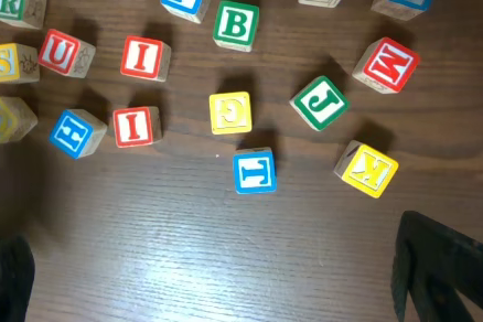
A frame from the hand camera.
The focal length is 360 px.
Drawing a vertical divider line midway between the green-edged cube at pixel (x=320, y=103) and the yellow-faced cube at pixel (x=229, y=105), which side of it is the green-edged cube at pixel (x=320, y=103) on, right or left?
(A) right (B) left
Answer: (A) right
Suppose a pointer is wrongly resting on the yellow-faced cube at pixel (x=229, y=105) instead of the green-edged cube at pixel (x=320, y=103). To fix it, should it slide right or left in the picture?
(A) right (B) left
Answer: (A) right
